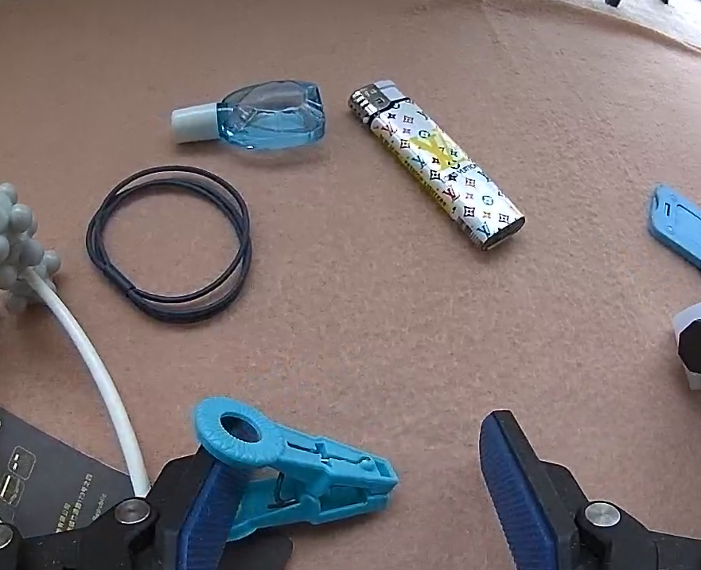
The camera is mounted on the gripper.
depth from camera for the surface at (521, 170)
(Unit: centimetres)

Depth: 18.4 cm.

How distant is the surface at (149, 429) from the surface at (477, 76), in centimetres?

Best guess: 20.0 cm.

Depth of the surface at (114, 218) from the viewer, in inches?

Close to 5.7 in.

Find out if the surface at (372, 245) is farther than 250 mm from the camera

no

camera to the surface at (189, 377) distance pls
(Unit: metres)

Looks like 0.125 m.

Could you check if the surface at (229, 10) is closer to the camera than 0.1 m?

no

